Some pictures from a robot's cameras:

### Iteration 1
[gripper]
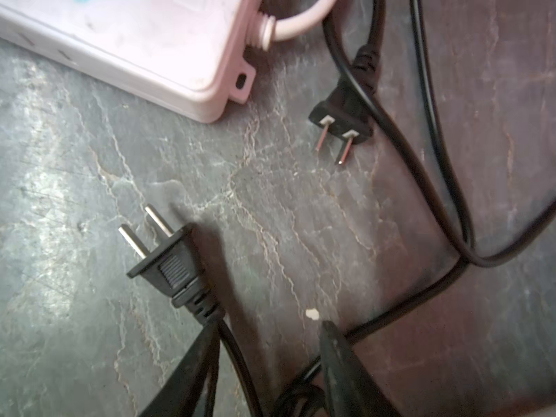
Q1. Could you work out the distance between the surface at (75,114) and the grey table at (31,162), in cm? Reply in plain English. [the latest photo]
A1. Roughly 2.6 cm in a straight line.


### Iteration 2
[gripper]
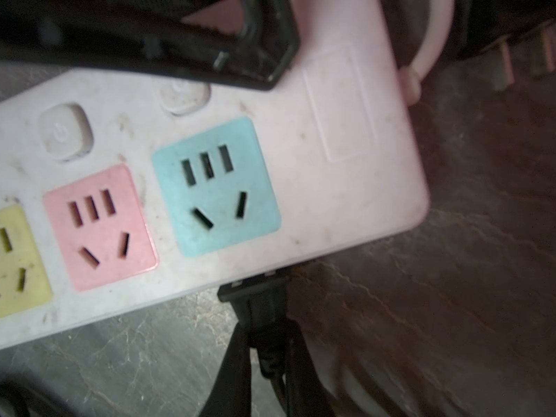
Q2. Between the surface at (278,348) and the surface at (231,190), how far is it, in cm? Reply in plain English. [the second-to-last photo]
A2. Straight line: 7.6 cm.

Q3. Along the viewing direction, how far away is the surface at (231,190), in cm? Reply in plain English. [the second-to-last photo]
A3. Approximately 11.0 cm.


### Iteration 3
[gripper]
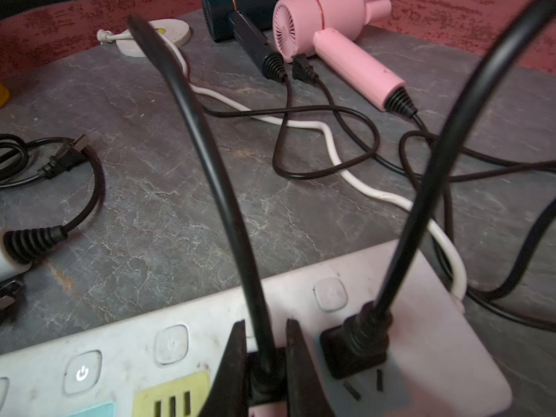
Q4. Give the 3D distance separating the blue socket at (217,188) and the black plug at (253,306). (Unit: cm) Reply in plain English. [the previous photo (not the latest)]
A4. About 4.1 cm, straight-line.

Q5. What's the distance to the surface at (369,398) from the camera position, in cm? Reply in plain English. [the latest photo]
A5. Roughly 10.1 cm from the viewpoint.

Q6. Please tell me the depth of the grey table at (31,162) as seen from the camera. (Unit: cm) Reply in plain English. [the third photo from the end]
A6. I'd estimate 9.2 cm.

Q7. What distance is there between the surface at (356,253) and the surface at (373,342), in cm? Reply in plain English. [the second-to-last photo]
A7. The distance is about 3.9 cm.

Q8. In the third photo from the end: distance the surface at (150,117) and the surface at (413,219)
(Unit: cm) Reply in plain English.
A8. approx 14.0 cm

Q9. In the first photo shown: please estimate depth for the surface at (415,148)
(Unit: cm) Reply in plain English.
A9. Somewhere near 12.9 cm.

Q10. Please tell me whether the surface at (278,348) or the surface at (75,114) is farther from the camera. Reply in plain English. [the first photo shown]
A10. The surface at (278,348).

